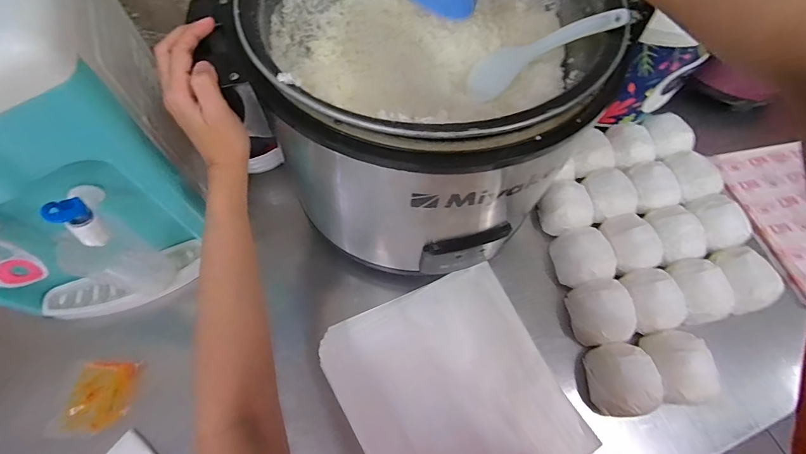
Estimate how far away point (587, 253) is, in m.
0.527
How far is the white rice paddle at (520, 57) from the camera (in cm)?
40.9
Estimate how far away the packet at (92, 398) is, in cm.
46.5
